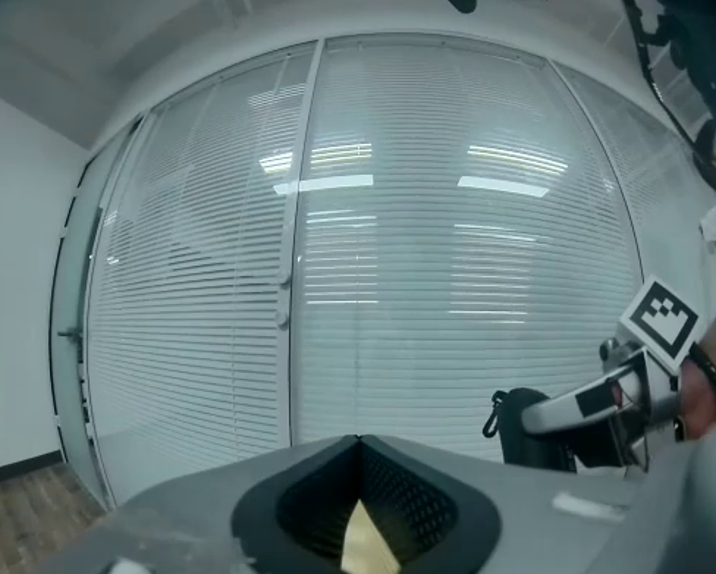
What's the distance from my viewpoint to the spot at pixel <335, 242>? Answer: That's 52 cm.
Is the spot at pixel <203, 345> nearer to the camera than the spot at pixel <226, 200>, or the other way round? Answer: The spot at pixel <203, 345> is closest.
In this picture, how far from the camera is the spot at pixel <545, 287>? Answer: It's about 44 cm away.
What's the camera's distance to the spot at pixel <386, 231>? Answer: The depth is 51 cm.
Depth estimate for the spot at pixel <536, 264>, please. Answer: Approximately 45 cm.
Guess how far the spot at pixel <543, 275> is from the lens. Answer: About 45 cm.
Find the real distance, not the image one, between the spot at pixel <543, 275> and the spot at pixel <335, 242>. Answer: roughly 50 cm
